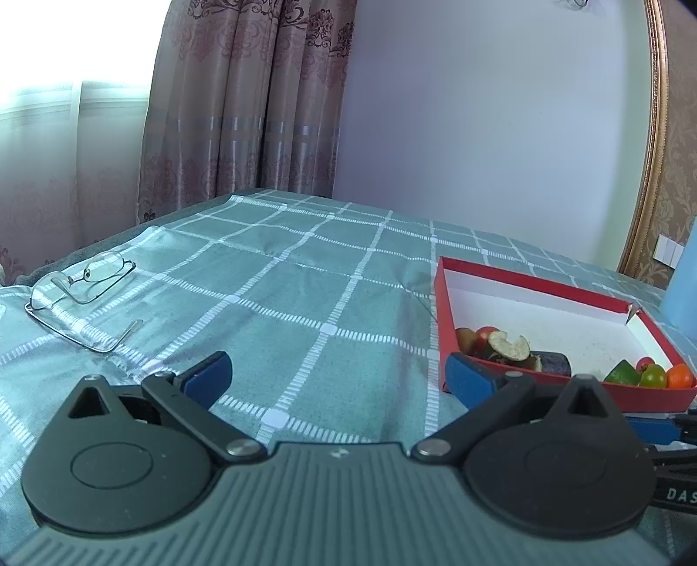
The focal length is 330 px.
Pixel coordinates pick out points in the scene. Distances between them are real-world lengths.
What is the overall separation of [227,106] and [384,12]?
0.84 m

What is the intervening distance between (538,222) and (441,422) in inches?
43.93

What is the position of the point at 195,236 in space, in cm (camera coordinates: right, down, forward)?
(-19.1, -5.4, 39.9)

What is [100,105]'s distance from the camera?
571 mm

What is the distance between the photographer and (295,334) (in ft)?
0.82

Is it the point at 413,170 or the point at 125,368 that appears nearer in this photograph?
the point at 125,368

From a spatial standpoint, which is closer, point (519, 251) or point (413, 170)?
point (519, 251)

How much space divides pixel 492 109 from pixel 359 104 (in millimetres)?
543

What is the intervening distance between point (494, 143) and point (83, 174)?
4.282 feet

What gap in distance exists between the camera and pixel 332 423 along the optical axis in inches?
6.77

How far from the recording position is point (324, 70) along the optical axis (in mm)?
1121

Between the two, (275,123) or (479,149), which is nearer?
(275,123)

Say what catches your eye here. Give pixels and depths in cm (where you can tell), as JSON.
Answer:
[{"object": "blue jug", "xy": [684, 278]}, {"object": "tray", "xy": [536, 287], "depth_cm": 34.7}]

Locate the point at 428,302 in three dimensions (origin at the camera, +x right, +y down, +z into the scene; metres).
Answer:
(0.091, 0.026, 0.327)

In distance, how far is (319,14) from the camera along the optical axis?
0.95 m

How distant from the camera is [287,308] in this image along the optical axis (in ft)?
0.93

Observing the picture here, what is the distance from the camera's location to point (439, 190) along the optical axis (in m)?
1.18

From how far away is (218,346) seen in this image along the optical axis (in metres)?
0.22
